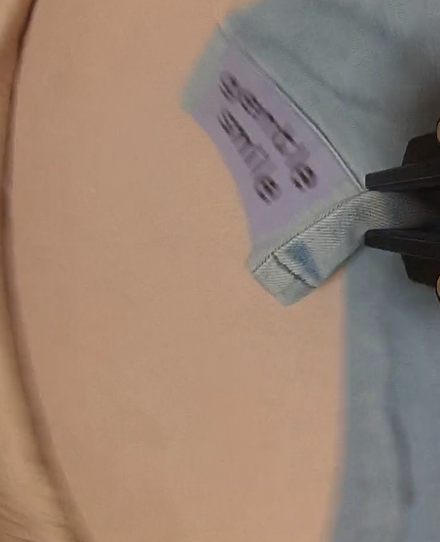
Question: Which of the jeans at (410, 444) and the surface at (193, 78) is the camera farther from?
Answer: surface at (193, 78)

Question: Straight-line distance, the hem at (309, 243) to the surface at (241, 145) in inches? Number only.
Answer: 2.4

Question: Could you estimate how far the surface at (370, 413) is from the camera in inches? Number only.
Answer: 6.1

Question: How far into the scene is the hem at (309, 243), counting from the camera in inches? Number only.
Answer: 5.8

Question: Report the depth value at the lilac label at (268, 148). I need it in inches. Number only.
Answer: 6.2

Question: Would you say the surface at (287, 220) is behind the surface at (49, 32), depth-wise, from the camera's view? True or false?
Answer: False.

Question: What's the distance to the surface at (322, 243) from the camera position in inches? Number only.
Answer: 5.7

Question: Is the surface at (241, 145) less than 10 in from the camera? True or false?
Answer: True.

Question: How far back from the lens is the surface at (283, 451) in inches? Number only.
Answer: 7.7

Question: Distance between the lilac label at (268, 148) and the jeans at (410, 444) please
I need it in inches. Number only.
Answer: 6.1

